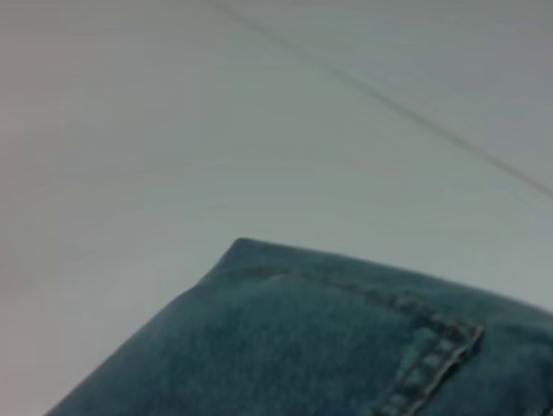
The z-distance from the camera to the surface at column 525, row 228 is 39.2 centimetres.
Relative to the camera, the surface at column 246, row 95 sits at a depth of 49.8 centimetres.
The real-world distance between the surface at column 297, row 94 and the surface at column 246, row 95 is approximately 3.3 centimetres.
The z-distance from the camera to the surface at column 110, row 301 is 32.1 centimetres.
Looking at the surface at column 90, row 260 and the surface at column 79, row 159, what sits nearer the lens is the surface at column 90, row 260.
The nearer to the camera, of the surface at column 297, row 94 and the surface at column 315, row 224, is the surface at column 315, row 224.
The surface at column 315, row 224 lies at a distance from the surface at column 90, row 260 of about 10.4 centimetres.
